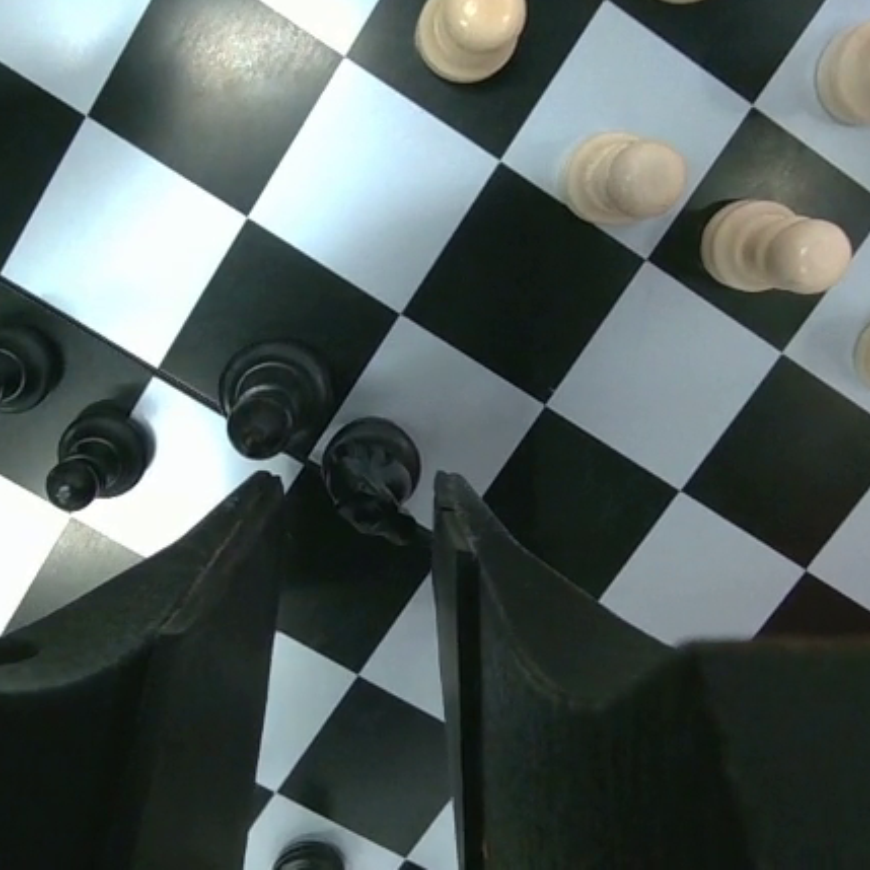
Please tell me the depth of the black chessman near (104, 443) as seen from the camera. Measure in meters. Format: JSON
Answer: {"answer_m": 0.15}
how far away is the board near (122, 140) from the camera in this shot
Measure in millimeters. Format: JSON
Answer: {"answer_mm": 147}
